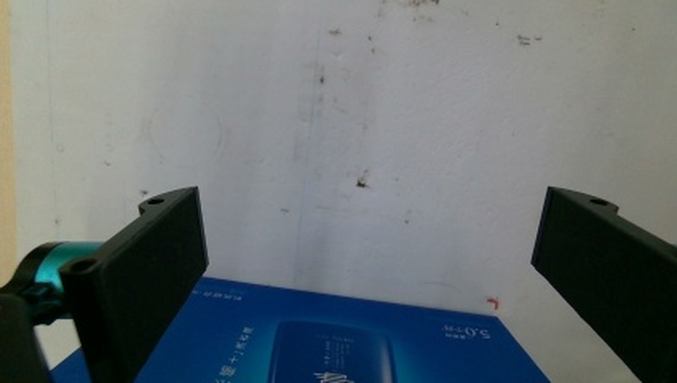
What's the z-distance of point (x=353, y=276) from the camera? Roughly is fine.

26 centimeters.

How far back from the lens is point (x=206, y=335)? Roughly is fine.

19 centimeters.

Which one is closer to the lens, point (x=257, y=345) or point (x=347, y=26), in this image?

Point (x=257, y=345).

